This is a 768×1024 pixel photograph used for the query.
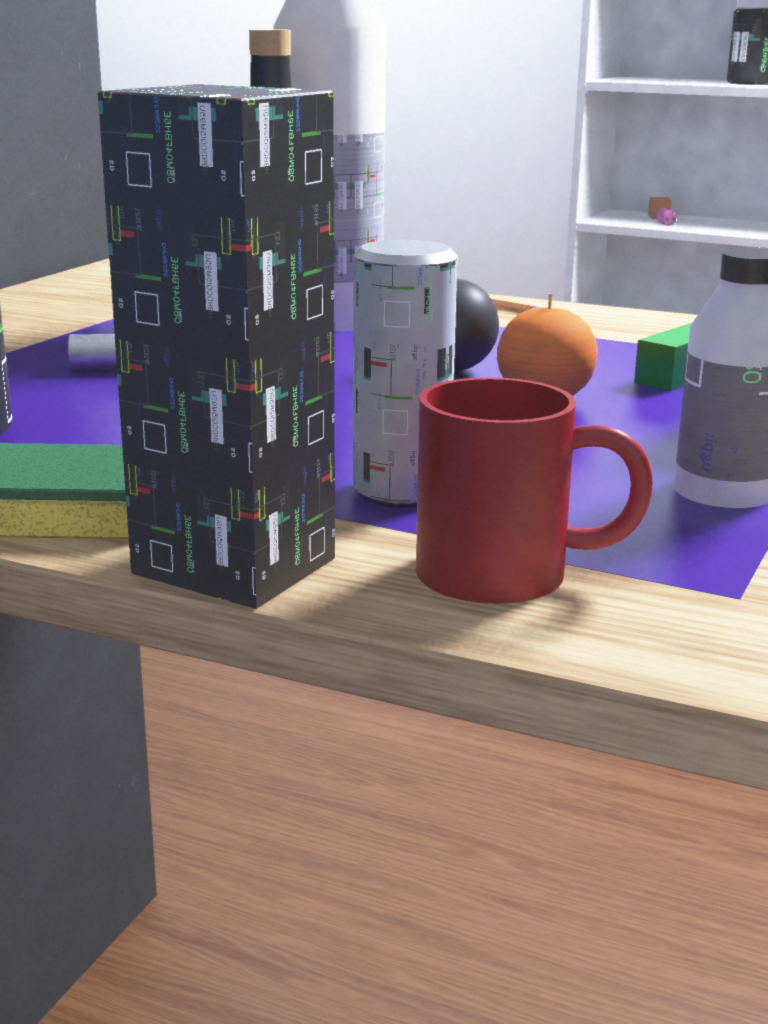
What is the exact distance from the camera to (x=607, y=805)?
185.4 cm

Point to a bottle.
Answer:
(727, 390)

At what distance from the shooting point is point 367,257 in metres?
0.632

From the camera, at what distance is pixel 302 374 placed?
1.820ft

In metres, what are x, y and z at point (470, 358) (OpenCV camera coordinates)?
(0.062, -0.109, 0.903)

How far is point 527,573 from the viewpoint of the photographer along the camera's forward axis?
22.27 inches

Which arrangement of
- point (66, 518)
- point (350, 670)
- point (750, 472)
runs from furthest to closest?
point (750, 472)
point (66, 518)
point (350, 670)

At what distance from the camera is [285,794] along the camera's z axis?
187.1 centimetres

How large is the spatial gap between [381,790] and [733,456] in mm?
1305

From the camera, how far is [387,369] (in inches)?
25.36

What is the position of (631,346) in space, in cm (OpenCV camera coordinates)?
(19.6, -13.1, 100.3)

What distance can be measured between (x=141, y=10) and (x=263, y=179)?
3043 mm

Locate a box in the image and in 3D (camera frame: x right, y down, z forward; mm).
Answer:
(224, 331), at (-65, -74, 520)

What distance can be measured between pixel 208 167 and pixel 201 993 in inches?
48.30

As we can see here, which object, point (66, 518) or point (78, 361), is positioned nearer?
point (66, 518)

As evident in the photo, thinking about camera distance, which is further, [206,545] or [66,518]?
[66,518]

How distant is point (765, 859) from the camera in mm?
1740

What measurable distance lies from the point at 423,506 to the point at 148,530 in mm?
126

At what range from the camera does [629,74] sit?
7.574 feet
